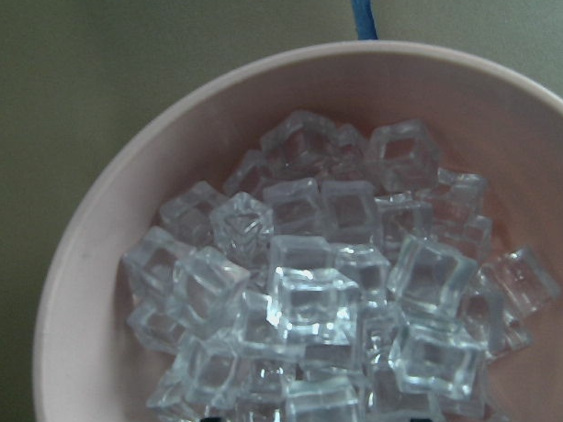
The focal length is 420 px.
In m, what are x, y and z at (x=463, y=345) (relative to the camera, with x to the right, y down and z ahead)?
(0.063, 0.047, 0.149)

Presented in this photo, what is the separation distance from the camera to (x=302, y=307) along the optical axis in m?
0.150

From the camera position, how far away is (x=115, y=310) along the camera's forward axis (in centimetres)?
16.4

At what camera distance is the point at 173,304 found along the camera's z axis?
0.162 meters

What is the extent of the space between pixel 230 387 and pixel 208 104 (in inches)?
4.19

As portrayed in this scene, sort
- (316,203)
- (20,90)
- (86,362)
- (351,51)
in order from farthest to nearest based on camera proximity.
(20,90), (316,203), (86,362), (351,51)

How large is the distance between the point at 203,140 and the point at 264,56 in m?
0.090

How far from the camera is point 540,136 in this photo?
0.458 ft

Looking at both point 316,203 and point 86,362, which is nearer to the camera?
point 86,362

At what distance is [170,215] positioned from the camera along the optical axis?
169 mm

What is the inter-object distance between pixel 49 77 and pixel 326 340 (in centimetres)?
18.5

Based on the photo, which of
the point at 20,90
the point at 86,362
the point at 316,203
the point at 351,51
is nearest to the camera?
the point at 351,51

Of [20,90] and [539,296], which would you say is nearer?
[539,296]

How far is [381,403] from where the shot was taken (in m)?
0.170

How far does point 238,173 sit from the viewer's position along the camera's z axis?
18.0cm

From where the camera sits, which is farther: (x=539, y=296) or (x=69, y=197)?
(x=69, y=197)

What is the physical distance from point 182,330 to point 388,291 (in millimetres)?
80

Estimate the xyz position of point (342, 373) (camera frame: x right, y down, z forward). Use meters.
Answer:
(0.023, 0.063, 0.165)

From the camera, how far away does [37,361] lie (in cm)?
12.5

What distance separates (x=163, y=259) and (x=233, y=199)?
36 millimetres

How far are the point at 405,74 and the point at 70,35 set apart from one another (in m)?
0.171

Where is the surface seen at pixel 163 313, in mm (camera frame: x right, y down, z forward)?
(-46, 40, 165)

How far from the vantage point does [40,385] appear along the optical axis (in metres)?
0.125
